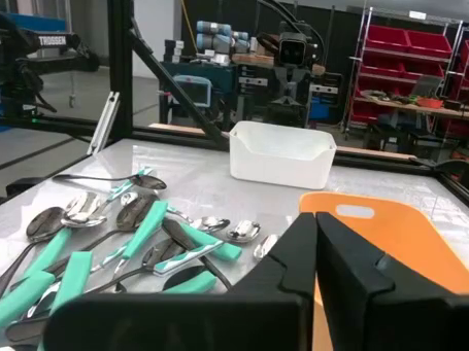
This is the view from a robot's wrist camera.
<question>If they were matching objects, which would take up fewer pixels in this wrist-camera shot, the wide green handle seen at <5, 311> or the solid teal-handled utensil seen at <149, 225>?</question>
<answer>The solid teal-handled utensil.</answer>
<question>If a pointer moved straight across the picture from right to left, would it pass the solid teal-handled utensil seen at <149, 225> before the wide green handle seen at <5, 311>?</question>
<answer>Yes.</answer>
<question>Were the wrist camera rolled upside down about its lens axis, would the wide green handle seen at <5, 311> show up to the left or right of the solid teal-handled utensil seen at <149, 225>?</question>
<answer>Right.</answer>
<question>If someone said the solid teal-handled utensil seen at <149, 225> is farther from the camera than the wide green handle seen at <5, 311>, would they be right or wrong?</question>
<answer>Right.</answer>
